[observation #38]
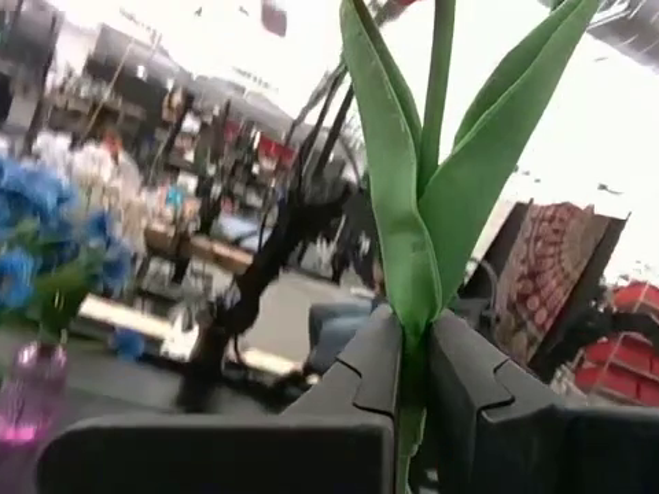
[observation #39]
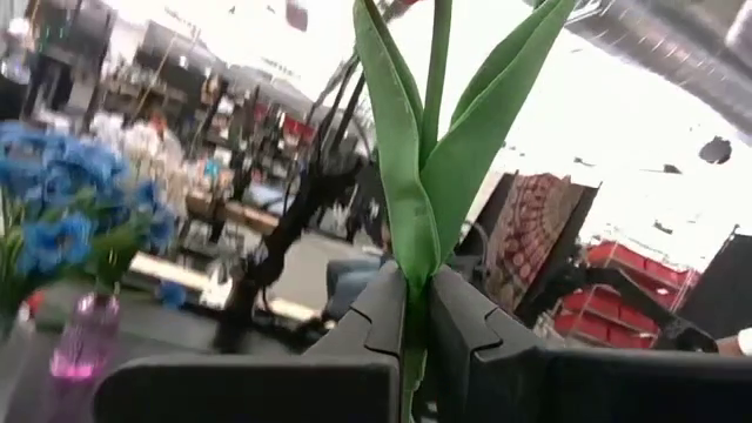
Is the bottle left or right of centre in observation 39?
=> left
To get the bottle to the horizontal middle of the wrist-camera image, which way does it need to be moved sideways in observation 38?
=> right
